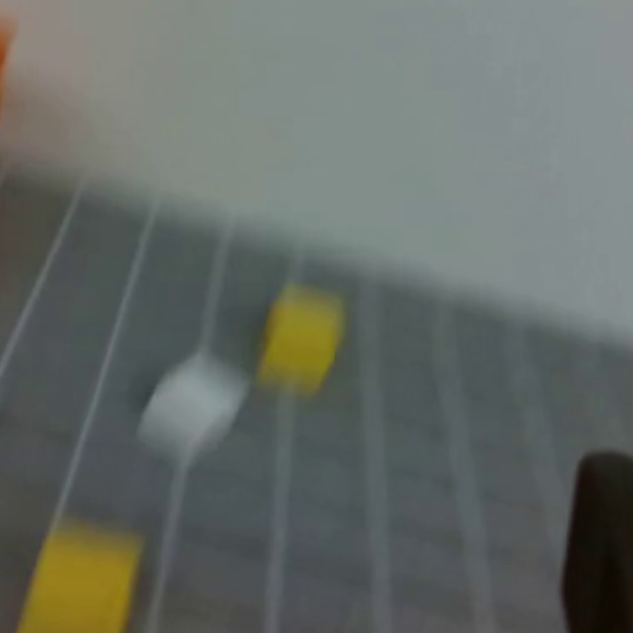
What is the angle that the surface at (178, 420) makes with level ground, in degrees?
About 86°
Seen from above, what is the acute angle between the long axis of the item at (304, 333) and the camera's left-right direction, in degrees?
About 82°
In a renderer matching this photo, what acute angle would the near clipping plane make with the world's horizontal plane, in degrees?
About 56°
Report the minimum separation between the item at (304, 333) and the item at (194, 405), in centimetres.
About 1.5 centimeters
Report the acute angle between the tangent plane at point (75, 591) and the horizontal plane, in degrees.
About 3°
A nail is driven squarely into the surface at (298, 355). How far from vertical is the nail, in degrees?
About 90°
